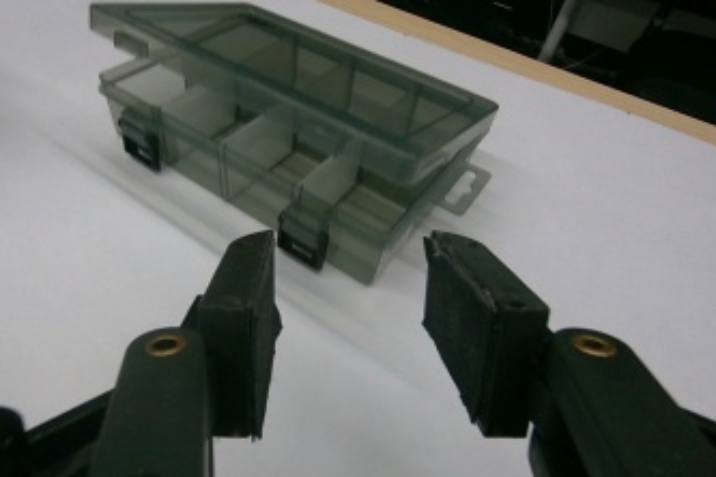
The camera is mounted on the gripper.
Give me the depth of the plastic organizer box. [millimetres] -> 221
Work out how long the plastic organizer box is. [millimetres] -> 220
